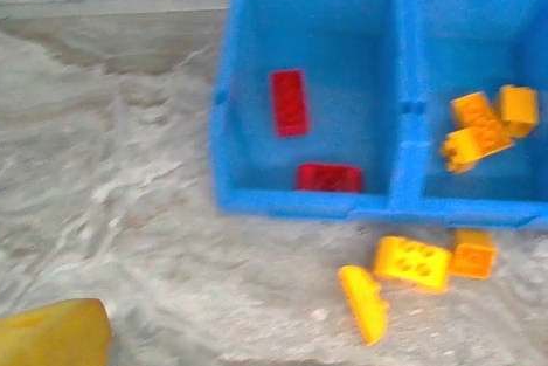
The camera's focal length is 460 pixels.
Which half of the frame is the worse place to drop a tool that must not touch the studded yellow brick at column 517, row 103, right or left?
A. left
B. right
B.
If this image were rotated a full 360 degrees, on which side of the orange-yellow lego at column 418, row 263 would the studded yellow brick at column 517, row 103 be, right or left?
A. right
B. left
A.
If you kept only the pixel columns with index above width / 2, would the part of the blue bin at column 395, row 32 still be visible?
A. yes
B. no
A.
